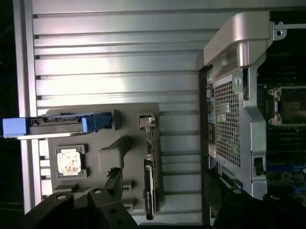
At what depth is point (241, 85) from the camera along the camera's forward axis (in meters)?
0.214

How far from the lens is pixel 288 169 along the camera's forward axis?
347 mm

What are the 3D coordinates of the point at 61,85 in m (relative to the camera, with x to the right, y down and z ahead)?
(-0.178, -0.061, 0.365)

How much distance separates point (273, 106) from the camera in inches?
13.64

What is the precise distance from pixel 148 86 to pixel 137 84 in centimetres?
2.2

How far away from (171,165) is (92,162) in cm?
15.3

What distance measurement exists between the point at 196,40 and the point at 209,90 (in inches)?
4.12

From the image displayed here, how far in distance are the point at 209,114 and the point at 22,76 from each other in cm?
36.6

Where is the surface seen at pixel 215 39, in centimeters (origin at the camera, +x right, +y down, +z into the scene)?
(8.5, -10.5, 25.4)

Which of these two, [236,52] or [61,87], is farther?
[61,87]

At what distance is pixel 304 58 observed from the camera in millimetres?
341

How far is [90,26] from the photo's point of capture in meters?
0.361

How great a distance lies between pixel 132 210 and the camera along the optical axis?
13.42 inches

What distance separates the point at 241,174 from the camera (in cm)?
22.6

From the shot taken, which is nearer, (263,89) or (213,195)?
(213,195)

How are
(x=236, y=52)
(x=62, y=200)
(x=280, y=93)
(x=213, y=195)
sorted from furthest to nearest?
(x=280, y=93) > (x=236, y=52) > (x=213, y=195) > (x=62, y=200)

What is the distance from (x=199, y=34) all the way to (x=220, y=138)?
20.4 cm

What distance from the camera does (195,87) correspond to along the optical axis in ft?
1.192

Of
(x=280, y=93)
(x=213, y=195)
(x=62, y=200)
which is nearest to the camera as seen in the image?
(x=62, y=200)

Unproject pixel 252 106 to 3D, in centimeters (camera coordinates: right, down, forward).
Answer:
(11.4, -1.2, 21.5)

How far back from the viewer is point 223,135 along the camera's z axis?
0.281 m

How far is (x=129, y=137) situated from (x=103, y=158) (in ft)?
0.460

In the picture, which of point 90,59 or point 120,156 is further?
point 90,59
